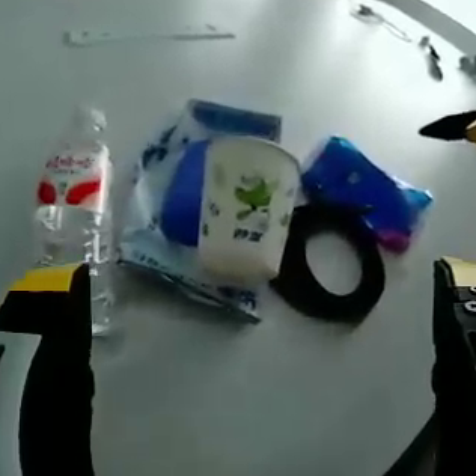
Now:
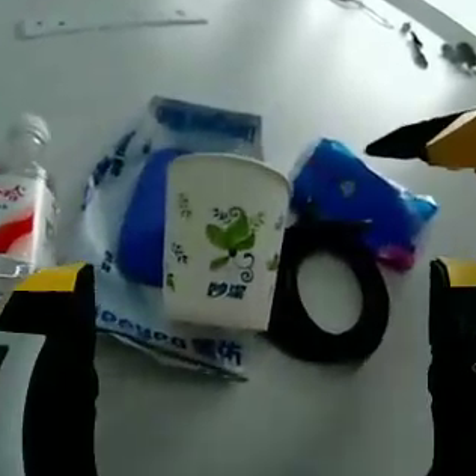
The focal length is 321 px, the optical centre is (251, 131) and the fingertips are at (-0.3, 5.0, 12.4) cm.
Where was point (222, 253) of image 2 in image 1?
[246, 207]
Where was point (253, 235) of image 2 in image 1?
[270, 197]
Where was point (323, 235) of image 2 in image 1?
[329, 217]
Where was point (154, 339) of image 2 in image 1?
[188, 281]
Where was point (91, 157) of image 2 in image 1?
[138, 145]
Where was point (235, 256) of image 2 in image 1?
[255, 211]
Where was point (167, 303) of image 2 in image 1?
[202, 248]
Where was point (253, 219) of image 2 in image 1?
[270, 185]
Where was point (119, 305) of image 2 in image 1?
[161, 255]
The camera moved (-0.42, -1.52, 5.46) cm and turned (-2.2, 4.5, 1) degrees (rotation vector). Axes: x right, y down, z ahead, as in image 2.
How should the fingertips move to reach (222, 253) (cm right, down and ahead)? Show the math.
Same point in image 1: (246, 207)
Lens distortion: too large to triangulate
Depth ≈ 13.4 cm
Right of the camera ≈ -1.3 cm
Down from the camera ≈ 5.4 cm
Offset = (right, down, depth) - fingertips = (-1.3, 5.4, 13.4) - (-0.3, 5.0, 12.4) = (-1.0, 0.4, 1.0) cm
Would the fingertips close on that exact spot? maybe
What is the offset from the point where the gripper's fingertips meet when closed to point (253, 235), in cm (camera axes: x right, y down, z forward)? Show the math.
Same point in image 1: (270, 197)
Lens distortion: small
Corrected for the turn = (270, 197) rotated by (2.2, -4.5, -1) degrees = (246, 184)
Disparity in y = 184 - 235 = -51 px
Pixels from centre = 184 - 131 = 53 px
Depth = (focal length × move down - pixels from centre × move ahead) / disparity = (321 × (-1.52) - 53 × 5.46) / (-51) = (-487.92 - 289.38) / (-51) = -777.3 / (-51) = 15.2 cm
Right of the camera ≈ 0.1 cm
Down from the camera ≈ 5.2 cm
Offset = (right, down, depth) - fingertips = (0.1, 5.2, 15.2) - (-0.3, 5.0, 12.4) = (0.4, 0.2, 2.8) cm
Would the fingertips close on that exact spot? no
